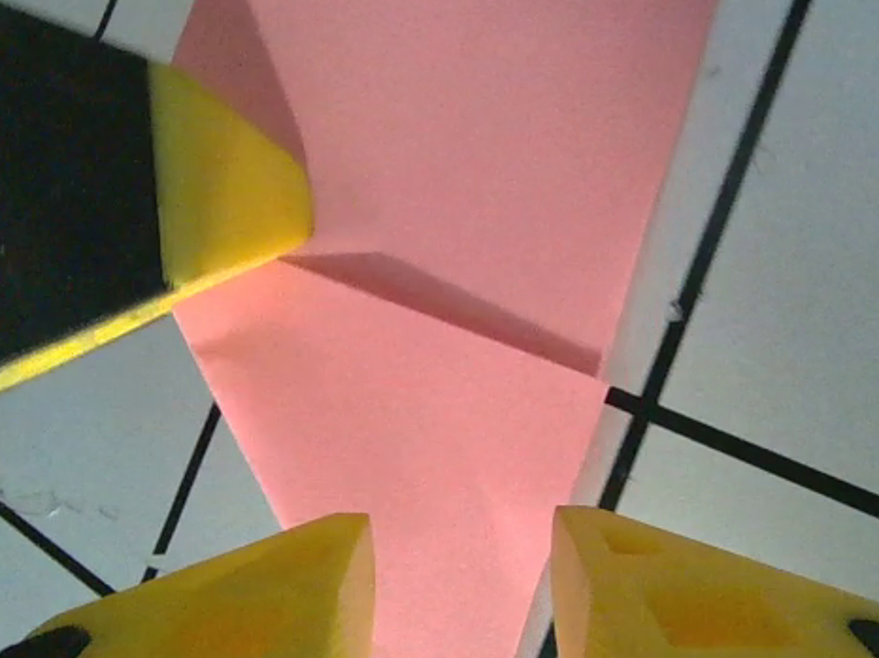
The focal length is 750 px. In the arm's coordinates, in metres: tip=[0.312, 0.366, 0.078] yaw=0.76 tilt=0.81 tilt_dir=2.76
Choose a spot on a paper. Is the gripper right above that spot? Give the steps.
Paper: at (466, 31)
Going straight down, the gripper lands at: (587, 516)
Error right in the picture ≈ -0.020 m
Error up in the picture ≈ 0.113 m
Picture right, in the arm's axes = (cos(yaw), sin(yaw)) = (cos(0.76), sin(0.76)) = (0.725, 0.689)
Picture up, in the arm's axes = (-sin(yaw), cos(yaw)) = (-0.689, 0.725)
Move = error right × picture right + error up × picture up = -0.020 × (0.725, 0.689) + 0.113 × (-0.689, 0.725) = (-0.092, 0.068) m
Goal = tip + move = (0.312, 0.366) + (-0.092, 0.068) = (0.220, 0.434) m
Length of the move = √((-0.092)² + 0.068²) = 0.114 m
Lined up (within 0.02 m)? 0.114 ≥ 0.02, so no
